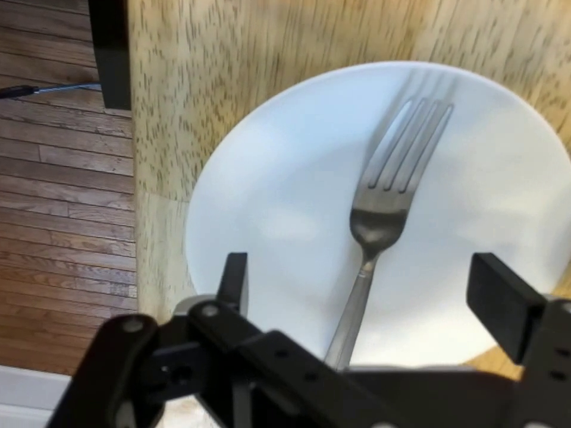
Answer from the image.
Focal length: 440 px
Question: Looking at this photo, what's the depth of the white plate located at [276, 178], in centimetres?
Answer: roughly 19.9 cm

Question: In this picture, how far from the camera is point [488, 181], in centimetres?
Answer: roughly 19.0 cm

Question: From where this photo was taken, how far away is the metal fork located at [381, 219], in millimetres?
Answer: roughly 207 mm

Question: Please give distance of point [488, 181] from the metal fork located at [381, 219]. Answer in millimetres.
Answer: roughly 48 mm

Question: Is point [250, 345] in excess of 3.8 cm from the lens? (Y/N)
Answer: Y

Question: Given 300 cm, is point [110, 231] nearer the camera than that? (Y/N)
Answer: Y

